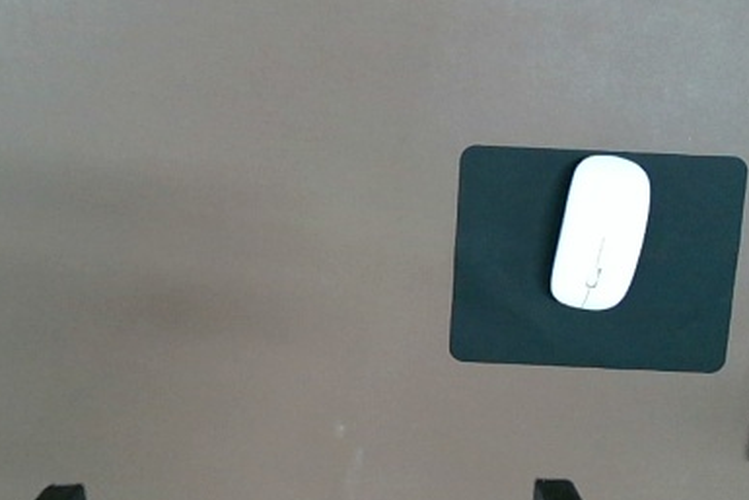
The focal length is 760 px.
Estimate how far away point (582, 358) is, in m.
0.569
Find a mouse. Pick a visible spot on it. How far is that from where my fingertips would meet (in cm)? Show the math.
Where the fingertips would meet: pixel (314, 495), depth ≈ 16.4 cm
Mouse: pixel (598, 234), depth ≈ 53.7 cm
Forward = object depth − fingertip depth = 53.7 − 16.4 = 37.3 cm
Right of the fingertips ≈ 17.8 cm
Down from the fingertips ≈ -4.5 cm
Distance = √(forward² + right² + down²) = √(37.3² + 17.8² + (-4.5)²) = 41.6 cm
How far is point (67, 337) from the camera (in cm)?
57.5
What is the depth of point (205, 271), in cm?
56.4
